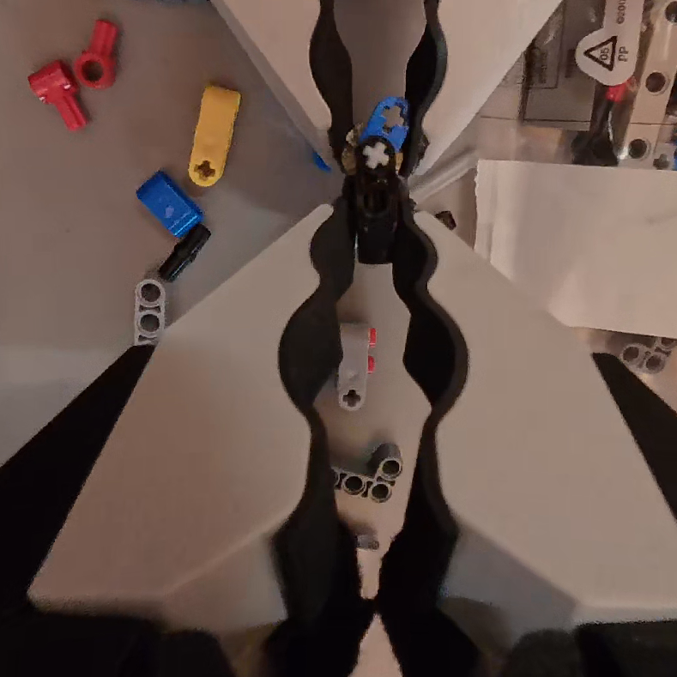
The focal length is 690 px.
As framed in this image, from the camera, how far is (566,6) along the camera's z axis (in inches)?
6.13

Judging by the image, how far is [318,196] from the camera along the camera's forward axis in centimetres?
17.6

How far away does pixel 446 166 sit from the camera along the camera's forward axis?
0.17m

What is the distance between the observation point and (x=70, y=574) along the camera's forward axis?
69mm

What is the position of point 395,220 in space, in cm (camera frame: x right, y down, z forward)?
(1.1, -2.4, 13.1)

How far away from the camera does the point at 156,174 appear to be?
0.547ft

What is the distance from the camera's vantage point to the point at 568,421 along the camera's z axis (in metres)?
0.08

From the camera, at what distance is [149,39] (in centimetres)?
16.0

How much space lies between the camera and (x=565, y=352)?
0.306ft

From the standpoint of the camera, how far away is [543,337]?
0.10 meters
